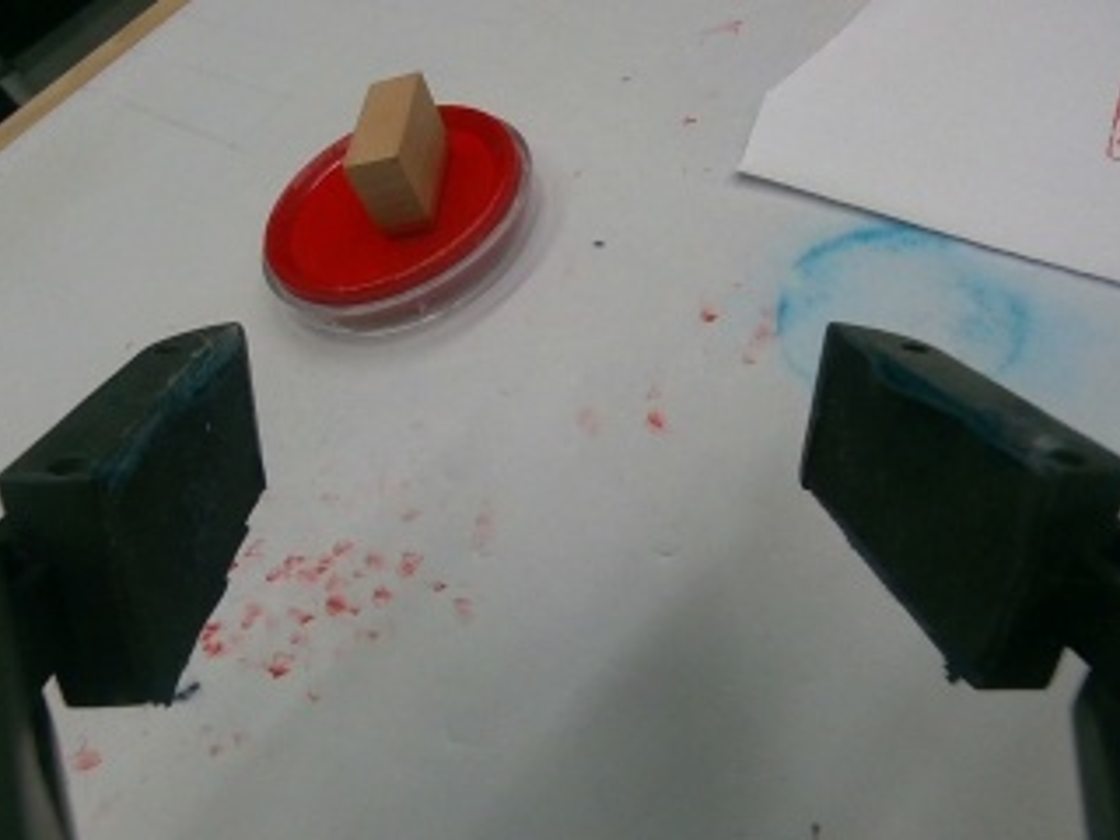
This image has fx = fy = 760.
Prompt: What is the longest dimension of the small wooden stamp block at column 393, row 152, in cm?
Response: 3.9 cm

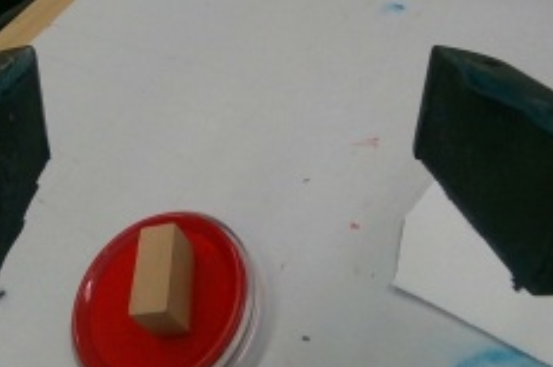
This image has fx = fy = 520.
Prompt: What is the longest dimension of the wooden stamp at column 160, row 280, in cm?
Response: 4.0 cm

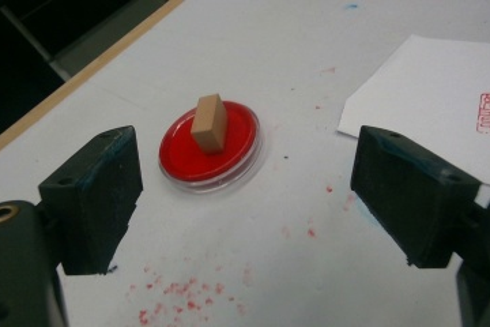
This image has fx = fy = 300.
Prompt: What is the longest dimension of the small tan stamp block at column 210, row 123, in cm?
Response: 4.0 cm

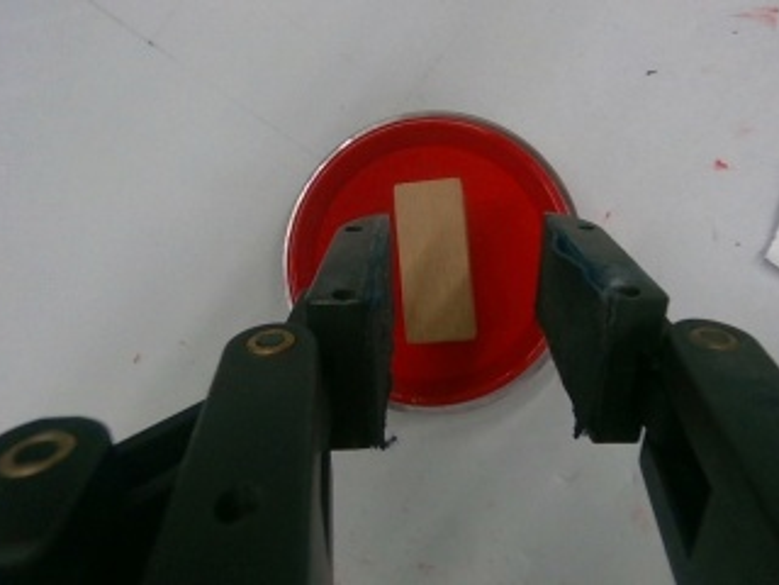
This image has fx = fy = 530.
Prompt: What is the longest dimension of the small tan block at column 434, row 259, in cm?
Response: 3.2 cm

